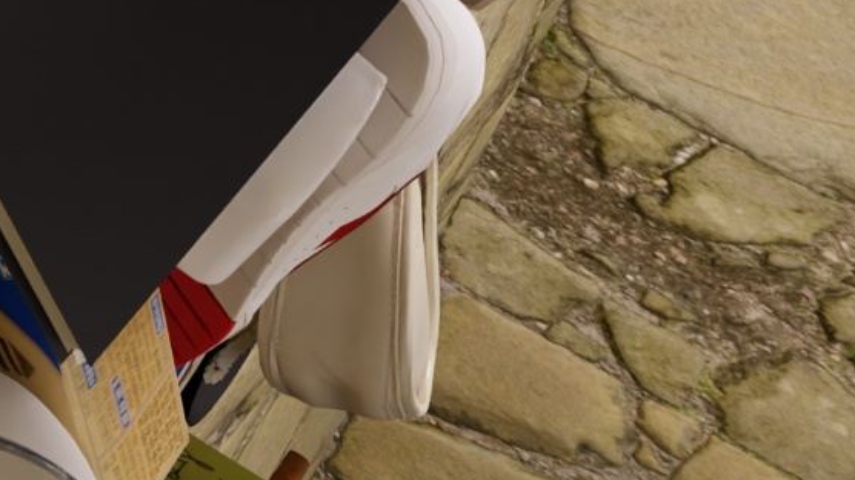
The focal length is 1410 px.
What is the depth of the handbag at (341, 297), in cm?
77.9
